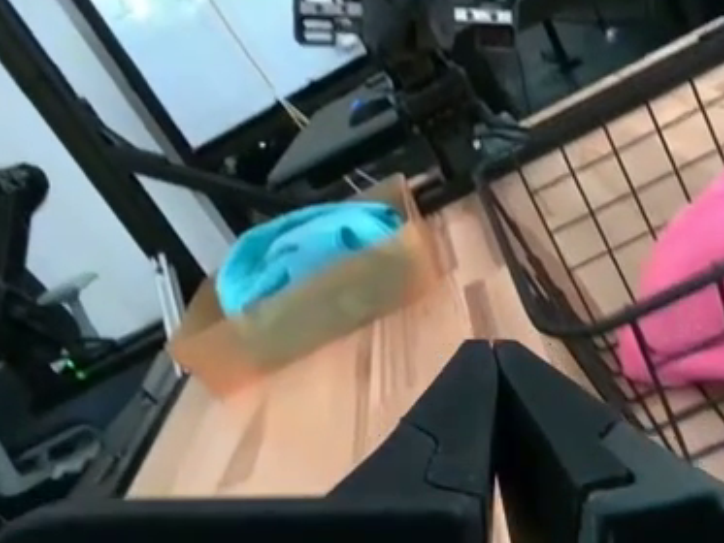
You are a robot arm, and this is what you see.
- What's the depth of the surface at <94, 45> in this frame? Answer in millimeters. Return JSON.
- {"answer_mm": 3413}
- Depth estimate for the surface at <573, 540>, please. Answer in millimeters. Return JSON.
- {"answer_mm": 62}
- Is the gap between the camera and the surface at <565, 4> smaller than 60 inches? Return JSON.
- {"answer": true}
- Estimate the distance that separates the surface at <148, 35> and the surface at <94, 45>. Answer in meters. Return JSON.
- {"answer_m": 0.272}
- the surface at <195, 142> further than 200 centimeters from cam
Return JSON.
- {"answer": true}
